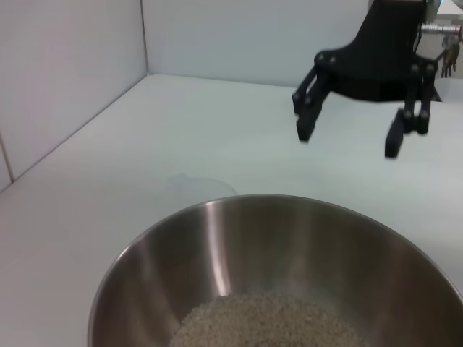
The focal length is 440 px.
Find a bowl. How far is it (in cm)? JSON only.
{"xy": [289, 239], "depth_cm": 36.6}
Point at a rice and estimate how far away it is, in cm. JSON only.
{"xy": [268, 321], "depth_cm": 35.0}
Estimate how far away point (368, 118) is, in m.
0.678
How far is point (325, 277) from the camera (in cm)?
35.8
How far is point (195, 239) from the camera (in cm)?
34.8
